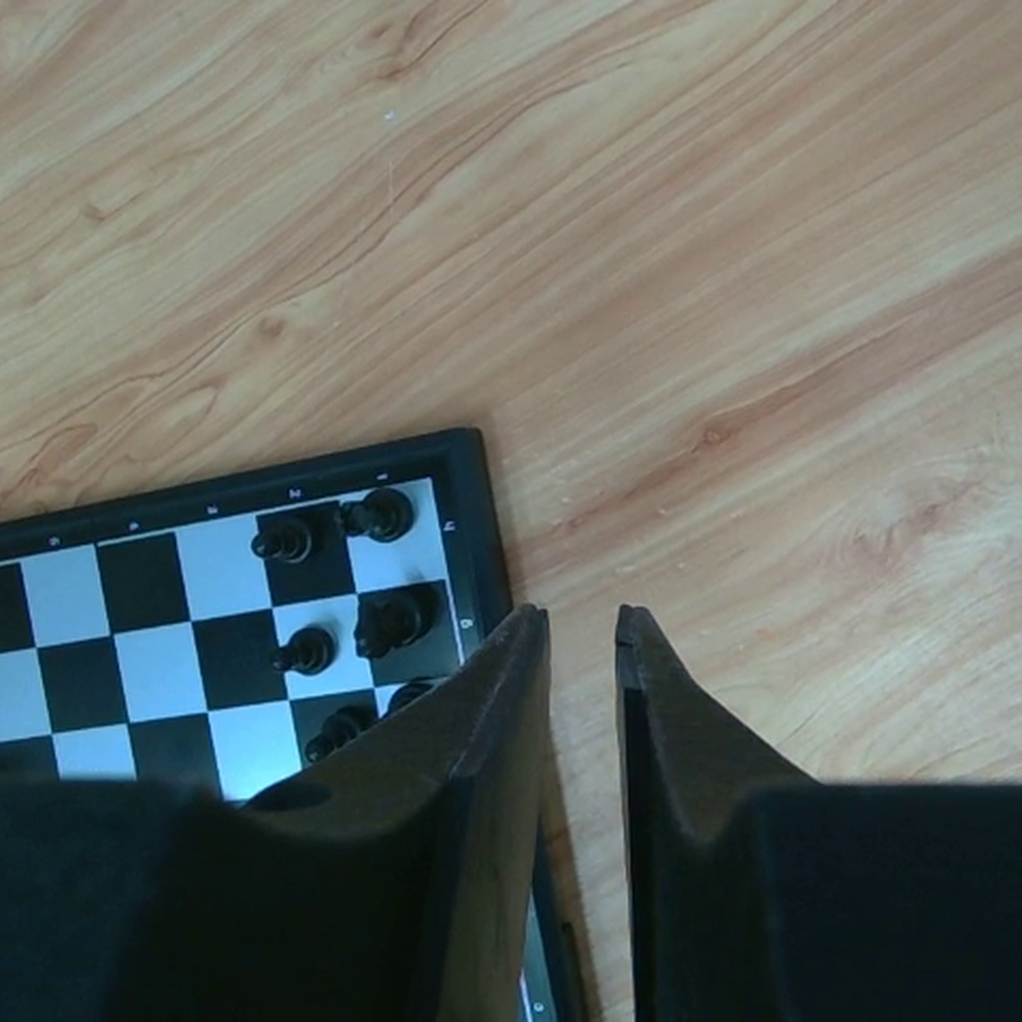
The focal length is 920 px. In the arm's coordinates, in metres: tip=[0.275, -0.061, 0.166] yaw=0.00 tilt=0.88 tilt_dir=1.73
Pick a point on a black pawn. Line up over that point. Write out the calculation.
Black pawn: pixel (377, 520)
Spot straight below the gripper: (690, 566)
Offset right in the picture ≈ -0.091 m
Offset up in the picture ≈ 0.014 m
Picture right, in the arm's axes = (cos(yaw), sin(yaw)) = (cos(0.00), sin(0.00)) = (1.000, 0.000)
Picture up, in the arm's axes = (-sin(yaw), cos(yaw)) = (0.000, 1.000)
Move = offset right × picture right + offset up × picture up = -0.091 × (1.000, 0.000) + 0.014 × (0.000, 1.000) = (-0.091, 0.014) m
Goal = tip + move = (0.275, -0.061) + (-0.091, 0.014) = (0.184, -0.047) m
Length of the move = √((-0.091)² + 0.014²) = 0.092 m
Lined up before the move (within 0.02 m)? 0.092 ≥ 0.02, so no
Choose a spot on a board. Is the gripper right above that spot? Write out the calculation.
Board: pixel (109, 607)
Spot straight below the gripper: (690, 566)
Offset right in the picture ≈ -0.202 m
Offset up in the picture ≈ -0.017 m
Picture right, in the arm's axes = (cos(yaw), sin(yaw)) = (cos(0.00), sin(0.00)) = (1.000, 0.000)
Picture up, in the arm's axes = (-sin(yaw), cos(yaw)) = (0.000, 1.000)
Move = offset right × picture right + offset up × picture up = -0.202 × (1.000, 0.000) + (-0.017) × (0.000, 1.000) = (-0.202, -0.017) m
Goal = tip + move = (0.275, -0.061) + (-0.202, -0.017) = (0.073, -0.078) m
Length of the move = √((-0.202)² + (-0.017)²) = 0.203 m
Lined up (within 0.02 m)? 0.203 ≥ 0.02, so no
